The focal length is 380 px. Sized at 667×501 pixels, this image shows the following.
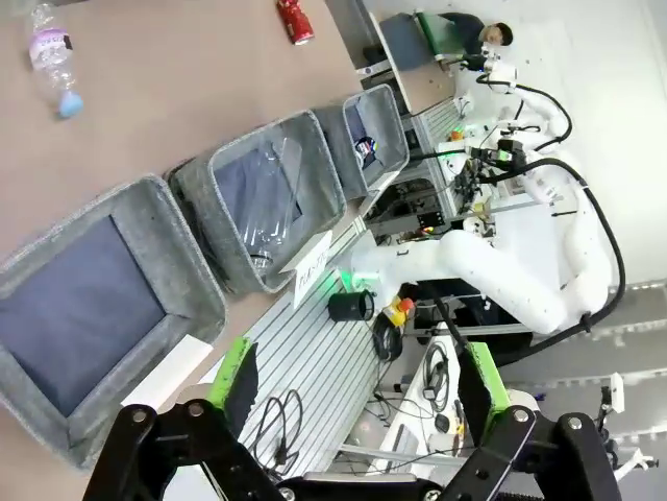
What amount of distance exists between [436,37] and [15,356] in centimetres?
229.5

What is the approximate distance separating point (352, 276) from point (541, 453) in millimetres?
1012

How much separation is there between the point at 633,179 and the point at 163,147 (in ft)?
13.174

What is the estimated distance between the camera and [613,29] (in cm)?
231.0

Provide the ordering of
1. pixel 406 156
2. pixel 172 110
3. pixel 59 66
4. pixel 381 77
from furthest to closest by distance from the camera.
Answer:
pixel 381 77
pixel 406 156
pixel 172 110
pixel 59 66

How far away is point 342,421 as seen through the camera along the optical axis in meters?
0.999

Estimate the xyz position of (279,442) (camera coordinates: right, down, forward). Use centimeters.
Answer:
(-12.3, 42.7, 79.4)

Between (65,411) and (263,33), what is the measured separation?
77.9 centimetres

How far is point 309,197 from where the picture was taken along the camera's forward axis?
0.740m

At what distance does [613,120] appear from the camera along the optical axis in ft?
8.931

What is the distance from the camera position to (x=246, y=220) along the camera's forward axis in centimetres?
62.5

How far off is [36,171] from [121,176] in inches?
4.90

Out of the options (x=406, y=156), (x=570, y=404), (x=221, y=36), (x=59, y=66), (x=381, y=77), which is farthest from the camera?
(x=570, y=404)

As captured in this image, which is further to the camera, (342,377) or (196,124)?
(342,377)

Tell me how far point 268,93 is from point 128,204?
1.337 feet

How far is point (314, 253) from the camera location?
0.644m

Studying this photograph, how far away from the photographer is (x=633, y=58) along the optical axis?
7.662ft

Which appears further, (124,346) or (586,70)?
(586,70)

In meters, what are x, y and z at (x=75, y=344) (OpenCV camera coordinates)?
(-0.314, 0.108, 0.377)

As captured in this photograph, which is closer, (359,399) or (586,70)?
(359,399)

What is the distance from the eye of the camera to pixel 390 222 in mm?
2443

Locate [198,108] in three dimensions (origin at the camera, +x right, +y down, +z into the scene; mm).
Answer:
(-225, -246, 571)

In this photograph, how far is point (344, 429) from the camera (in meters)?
1.005
